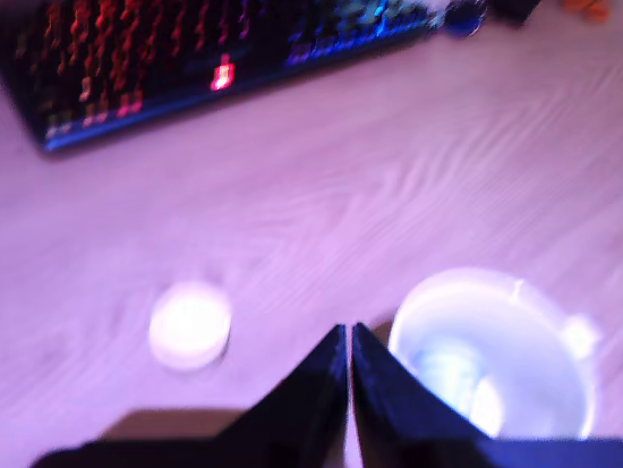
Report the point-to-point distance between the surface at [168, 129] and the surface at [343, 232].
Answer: roughly 15.7 centimetres
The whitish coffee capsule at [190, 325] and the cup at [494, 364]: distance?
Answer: roughly 14.6 centimetres
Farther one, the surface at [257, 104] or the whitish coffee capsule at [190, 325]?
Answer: the surface at [257, 104]
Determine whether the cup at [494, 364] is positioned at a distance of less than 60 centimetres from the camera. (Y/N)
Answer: Y
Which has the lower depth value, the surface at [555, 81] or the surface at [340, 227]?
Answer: the surface at [340, 227]
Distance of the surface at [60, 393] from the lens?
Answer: roughly 26.0 centimetres
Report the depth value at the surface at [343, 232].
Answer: roughly 34.0 centimetres
